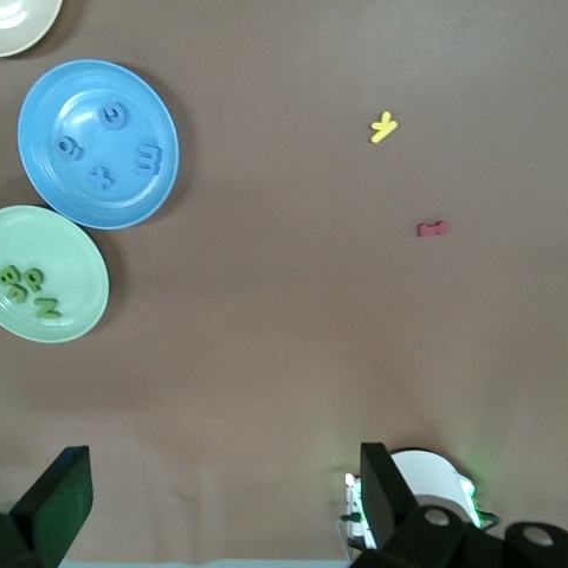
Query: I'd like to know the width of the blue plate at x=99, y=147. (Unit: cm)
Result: The width of the blue plate at x=99, y=147 is 19.9 centimeters.
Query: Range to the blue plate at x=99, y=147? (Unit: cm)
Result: The camera sees the blue plate at x=99, y=147 at a depth of 57.1 centimeters.
